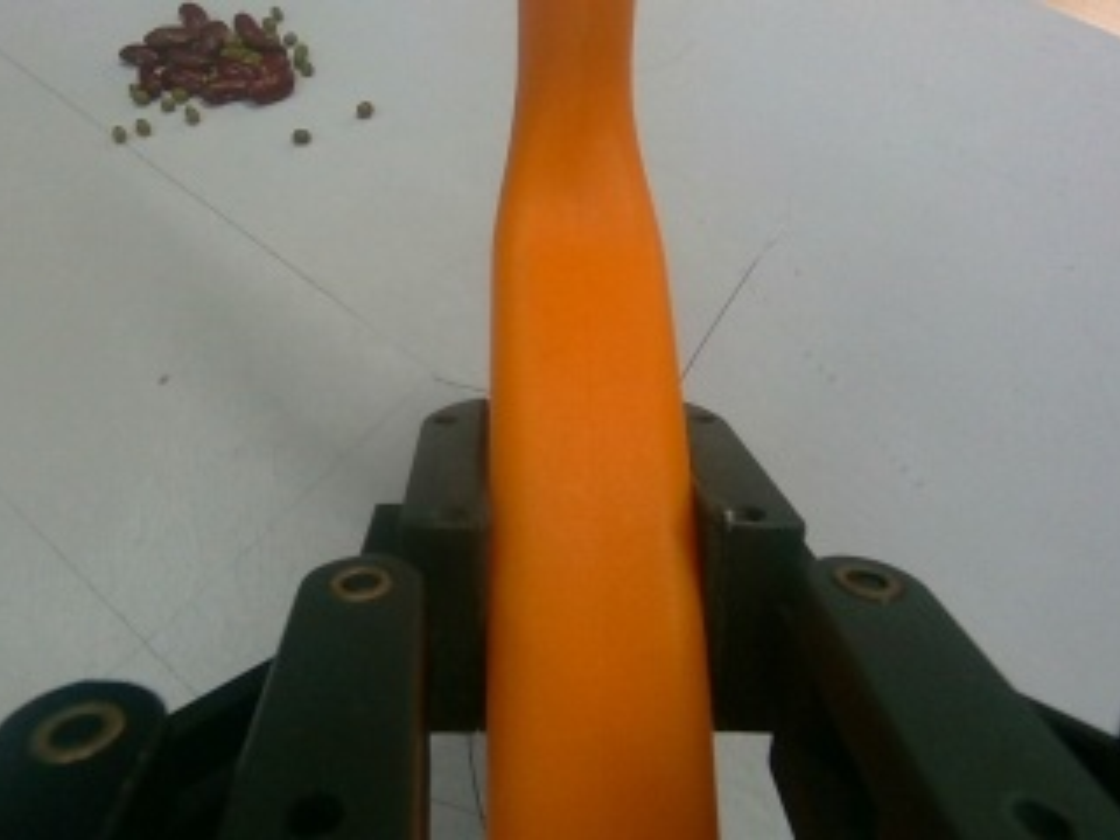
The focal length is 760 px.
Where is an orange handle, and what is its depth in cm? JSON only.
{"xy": [596, 705], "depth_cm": 7.3}
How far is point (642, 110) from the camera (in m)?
0.260
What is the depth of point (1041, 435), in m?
0.201
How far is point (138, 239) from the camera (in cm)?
21.7
